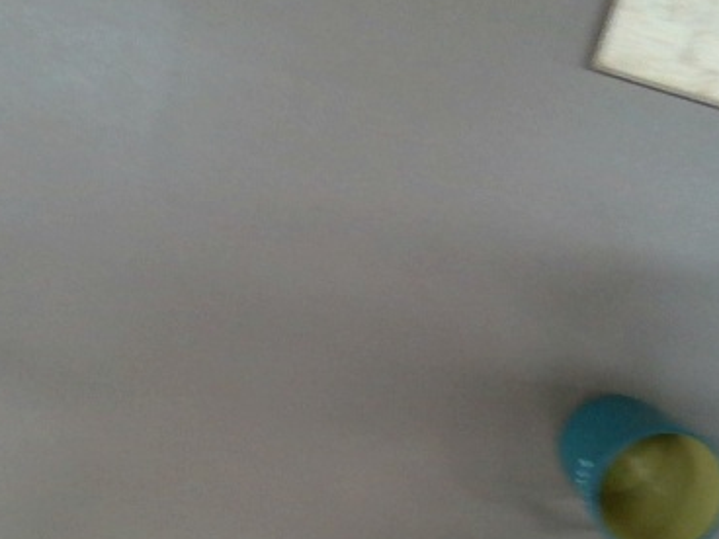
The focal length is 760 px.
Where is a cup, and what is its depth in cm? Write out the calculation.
Location: (651, 483)
Opposite edges: (562, 427), (715, 529)
Size in the image = sqrt((715 - 562)^2 + (529 - 427)^2) = 184 px
True size: about 11.6 cm
Distance from the camera = focal length * true size / size in the image = 760 * 11.6 / 184 = 47.9 cm
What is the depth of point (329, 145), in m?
0.51
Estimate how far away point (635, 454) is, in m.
0.53
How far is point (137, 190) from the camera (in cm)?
52.9
